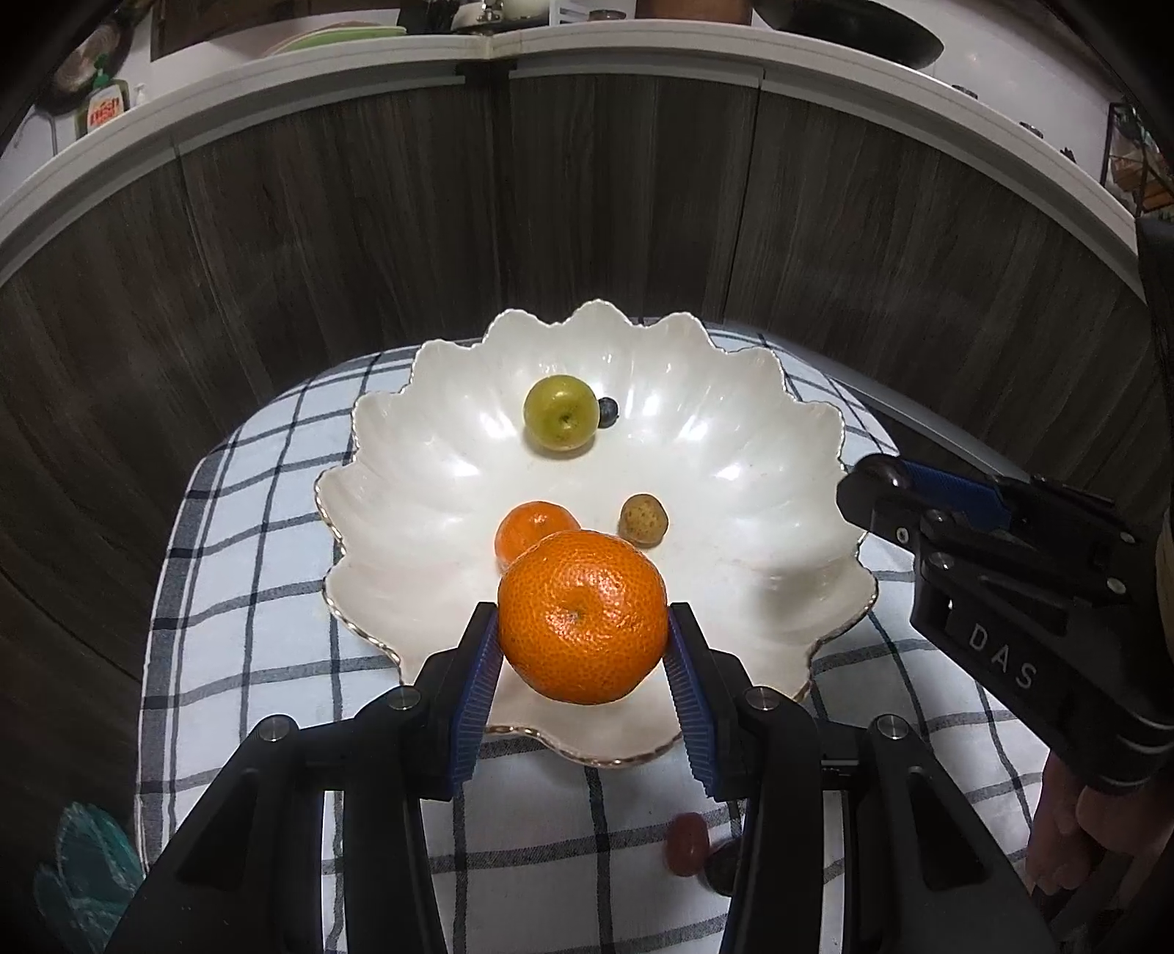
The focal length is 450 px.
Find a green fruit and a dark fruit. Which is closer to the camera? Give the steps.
Green fruit: at (560, 409), depth ≈ 26.7 cm
Dark fruit: at (687, 842), depth ≈ 14.4 cm
Comparison: 14.4 < 26.7
Answer: dark fruit
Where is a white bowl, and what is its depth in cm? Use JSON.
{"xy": [743, 468], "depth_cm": 28.0}
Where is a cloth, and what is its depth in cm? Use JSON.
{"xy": [548, 853], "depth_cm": 15.1}
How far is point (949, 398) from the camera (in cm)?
40.9
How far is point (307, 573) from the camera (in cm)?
23.4
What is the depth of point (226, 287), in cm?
32.3
